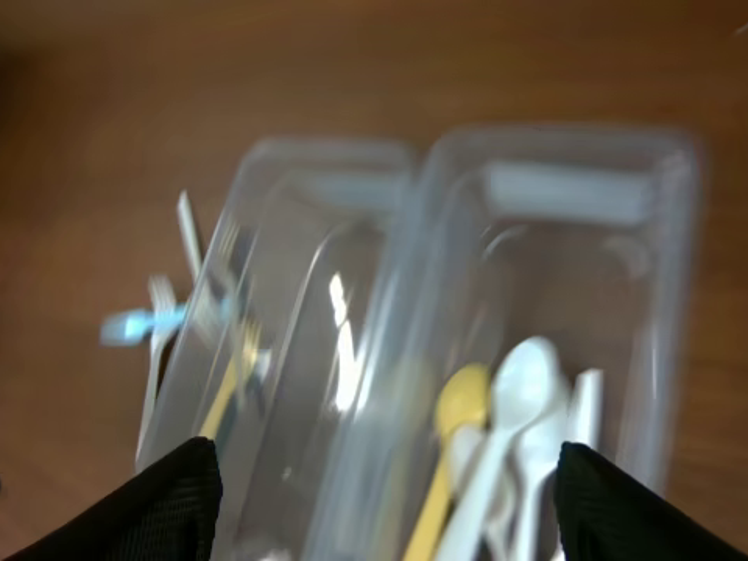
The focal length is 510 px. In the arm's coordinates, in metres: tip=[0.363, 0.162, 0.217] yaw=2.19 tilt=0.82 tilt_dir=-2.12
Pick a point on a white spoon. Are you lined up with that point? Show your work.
White spoon: at (524, 384)
Going straight down, the gripper lands at: (533, 449)
Gap right in the image ~ -0.003 m
Gap up in the image ~ 0.038 m
Image right, in the arm's axes = (cos(yaw), sin(yaw)) = (cos(2.19), sin(2.19)) = (-0.580, 0.814)
Image up, in the arm's axes = (-sin(yaw), cos(yaw)) = (-0.814, -0.580)
Move = gap right * image right + gap up * image up = -0.003 * (-0.580, 0.814) + 0.038 * (-0.814, -0.580) = (-0.029, -0.024) m
Goal = tip + move = (0.363, 0.162) + (-0.029, -0.024) = (0.334, 0.138) m
Distance to move = sqrt((-0.029)**2 + (-0.024)**2) = 0.038 m
Lined up (within 0.02 m)? 0.038 >= 0.02, so no
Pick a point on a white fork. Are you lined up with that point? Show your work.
White fork: at (161, 289)
Going straight down, the gripper lands at: (533, 449)
Gap right in the image ~ -0.315 m
Gap up in the image ~ 0.131 m
Image right, in the arm's axes = (cos(yaw), sin(yaw)) = (cos(2.19), sin(2.19)) = (-0.580, 0.814)
Image up, in the arm's axes = (-sin(yaw), cos(yaw)) = (-0.814, -0.580)
Move = gap right * image right + gap up * image up = -0.315 * (-0.580, 0.814) + 0.131 * (-0.814, -0.580) = (0.076, -0.332) m
Goal = tip + move = (0.363, 0.162) + (0.076, -0.332) = (0.439, -0.170) m
Distance to move = sqrt(0.076**2 + (-0.332)**2) = 0.341 m
Lined up (within 0.02 m)? 0.341 >= 0.02, so no
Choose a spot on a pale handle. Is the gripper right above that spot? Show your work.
Pale handle: at (462, 536)
Going straight down, the gripper lands at: (533, 449)
Gap right in the image ~ -0.045 m
Gap up in the image ~ -0.049 m
Image right, in the arm's axes = (cos(yaw), sin(yaw)) = (cos(2.19), sin(2.19)) = (-0.580, 0.814)
Image up, in the arm's axes = (-sin(yaw), cos(yaw)) = (-0.814, -0.580)
Move = gap right * image right + gap up * image up = -0.045 * (-0.580, 0.814) + (-0.049) * (-0.814, -0.580) = (0.066, -0.008) m
Goal = tip + move = (0.363, 0.162) + (0.066, -0.008) = (0.429, 0.154) m
Distance to move = sqrt(0.066**2 + (-0.008)**2) = 0.066 m
Lined up (within 0.02 m)? 0.066 >= 0.02, so no
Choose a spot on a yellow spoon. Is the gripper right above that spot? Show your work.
Yellow spoon: at (462, 404)
Going straight down, the gripper lands at: (533, 449)
Gap right in the image ~ -0.042 m
Gap up in the image ~ 0.026 m
Image right, in the arm's axes = (cos(yaw), sin(yaw)) = (cos(2.19), sin(2.19)) = (-0.580, 0.814)
Image up, in the arm's axes = (-sin(yaw), cos(yaw)) = (-0.814, -0.580)
Move = gap right * image right + gap up * image up = -0.042 * (-0.580, 0.814) + 0.026 * (-0.814, -0.580) = (0.003, -0.049) m
Goal = tip + move = (0.363, 0.162) + (0.003, -0.049) = (0.366, 0.113) m
Distance to move = sqrt(0.003**2 + (-0.049)**2) = 0.049 m
Lined up (within 0.02 m)? 0.049 >= 0.02, so no
